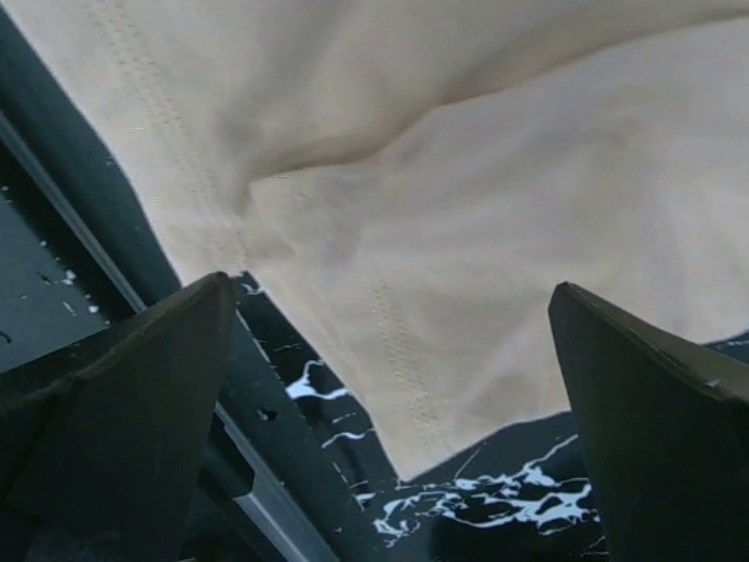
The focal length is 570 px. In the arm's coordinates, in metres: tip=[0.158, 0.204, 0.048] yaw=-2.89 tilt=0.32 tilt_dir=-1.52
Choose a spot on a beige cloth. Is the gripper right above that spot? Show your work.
Beige cloth: pixel (421, 93)
Where the gripper would land: (380, 220)
Offset right in the image ≈ 0.012 m
Offset up in the image ≈ 0.040 m
Image right, in the arm's axes = (cos(yaw), sin(yaw)) = (cos(-2.89), sin(-2.89)) = (-0.969, -0.249)
Image up, in the arm's axes = (-sin(yaw), cos(yaw)) = (0.249, -0.969)
Move = offset right × image right + offset up × image up = 0.012 × (-0.969, -0.249) + 0.040 × (0.249, -0.969) = (-0.002, -0.042) m
Goal = tip + move = (0.158, 0.204) + (-0.002, -0.042) = (0.156, 0.162) m
Length of the move = √((-0.002)² + (-0.042)²) = 0.042 m
Lined up (within 0.02 m)? 0.042 ≥ 0.02, so no
